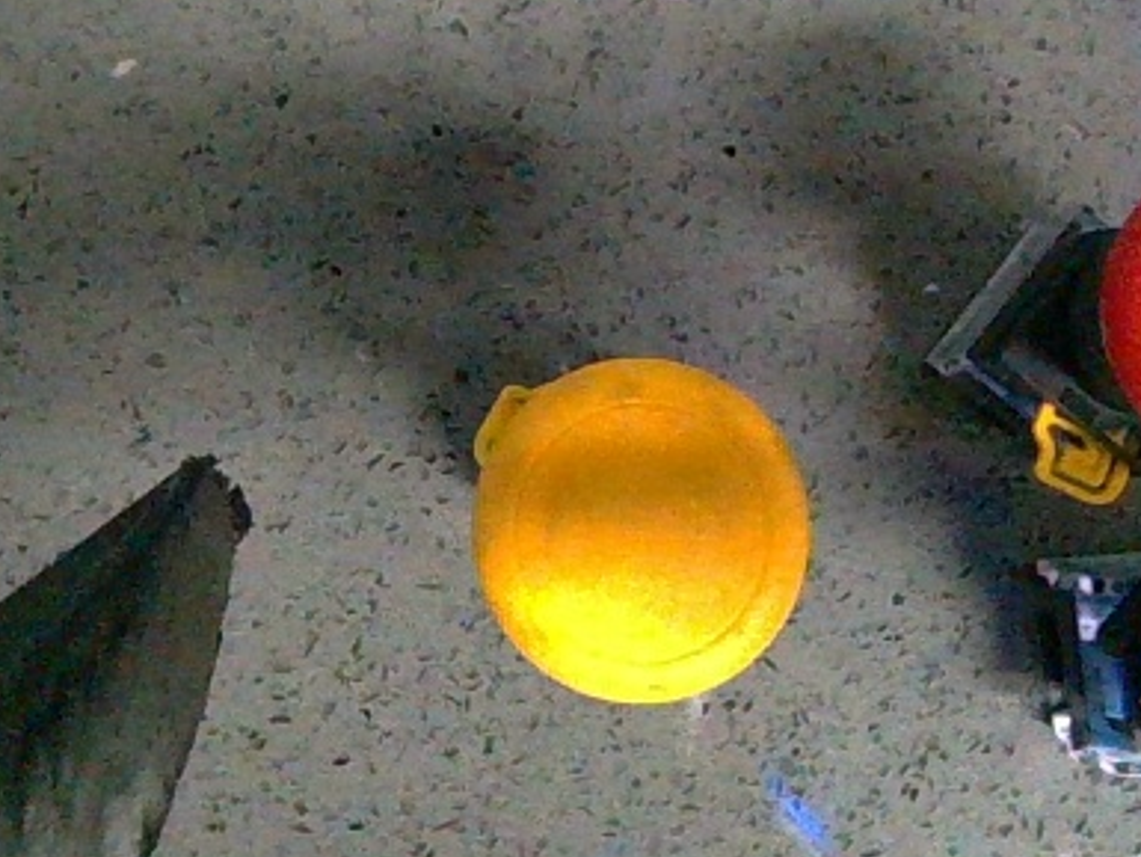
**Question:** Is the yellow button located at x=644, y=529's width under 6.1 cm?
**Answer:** yep

